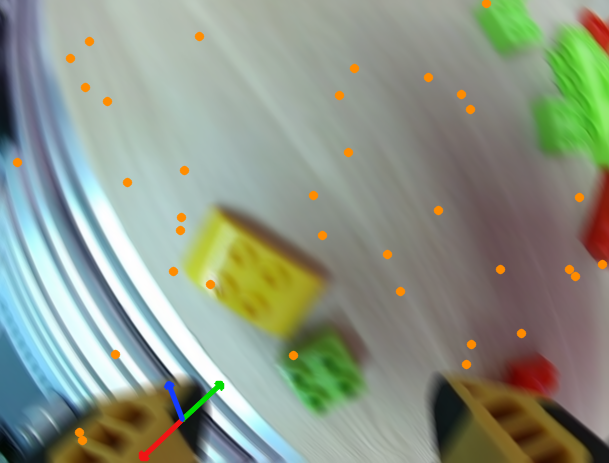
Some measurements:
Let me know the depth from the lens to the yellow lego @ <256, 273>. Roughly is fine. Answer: Approx. 13 cm
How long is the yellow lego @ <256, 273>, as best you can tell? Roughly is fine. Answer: Approx. 6 cm
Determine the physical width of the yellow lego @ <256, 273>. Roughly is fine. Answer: Approx. 4 cm
